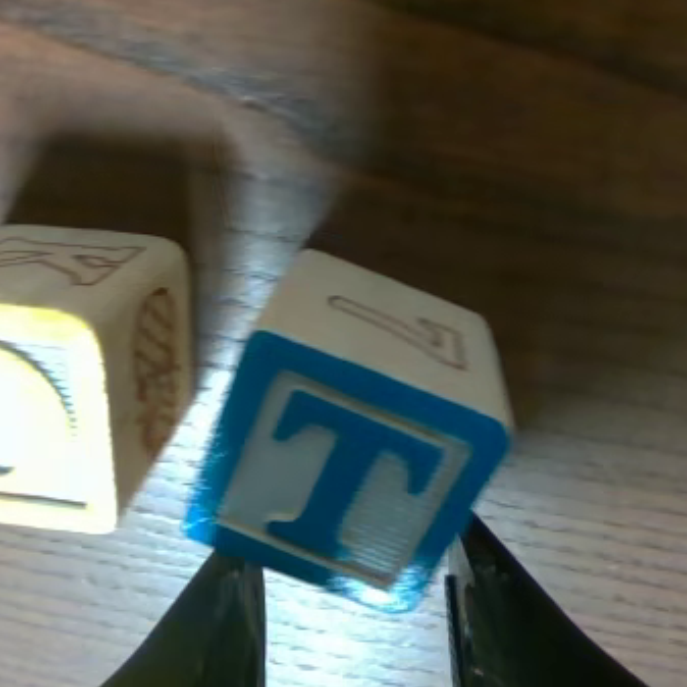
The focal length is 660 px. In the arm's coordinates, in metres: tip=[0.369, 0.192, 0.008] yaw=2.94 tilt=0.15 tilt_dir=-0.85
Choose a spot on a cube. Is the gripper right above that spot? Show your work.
Cube: at (363, 429)
Going straight down, the gripper lands at: (347, 505)
Gap right in the image ≈ 0.005 m
Gap up in the image ≈ 0.032 m
Image right, in the arm's axes = (cos(yaw), sin(yaw)) = (cos(2.94), sin(2.94)) = (-0.980, 0.200)
Image up, in the arm's axes = (-sin(yaw), cos(yaw)) = (-0.200, -0.980)
Move = gap right × image right + gap up × image up = 0.005 × (-0.980, 0.200) + 0.032 × (-0.200, -0.980) = (-0.011, -0.030) m
Target = tip + move = (0.369, 0.192) + (-0.011, -0.030) = (0.358, 0.162) m
Length of the move = √((-0.011)² + (-0.030)²) = 0.032 m
Lined up (within 0.02 m)? 0.032 ≥ 0.02, so no
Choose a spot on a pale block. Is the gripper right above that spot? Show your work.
Pale block: at (23, 335)
Going straight down, the gripper lands at: (347, 505)
Gap right in the image ≈ -0.032 m
Gap up in the image ≈ 0.040 m
Image right, in the arm's axes = (cos(yaw), sin(yaw)) = (cos(2.94), sin(2.94)) = (-0.980, 0.200)
Image up, in the arm's axes = (-sin(yaw), cos(yaw)) = (-0.200, -0.980)
Move = gap right × image right + gap up × image up = -0.032 × (-0.980, 0.200) + 0.040 × (-0.200, -0.980) = (0.023, -0.046) m
Target = tip + move = (0.369, 0.192) + (0.023, -0.046) = (0.392, 0.146) m
Length of the move = √(0.023² + (-0.046)²) = 0.051 m
Lined up (within 0.02 m)? 0.051 ≥ 0.02, so no
